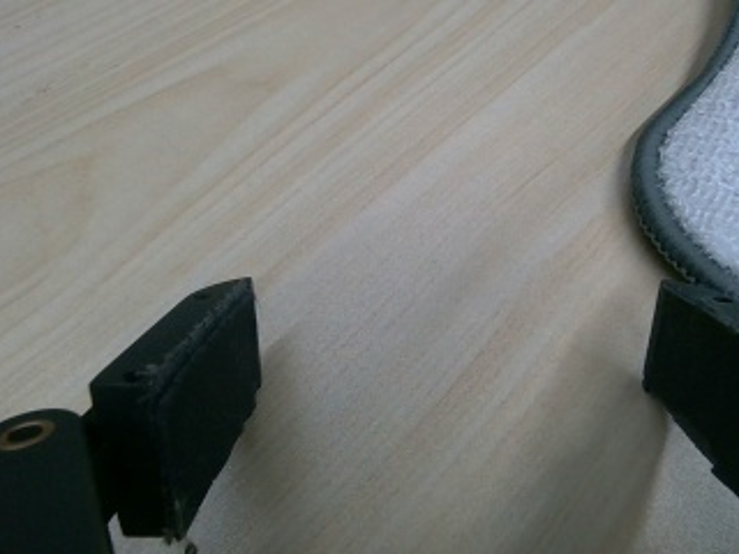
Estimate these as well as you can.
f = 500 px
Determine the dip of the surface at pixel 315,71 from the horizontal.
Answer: 0°
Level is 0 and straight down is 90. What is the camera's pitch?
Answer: 62°
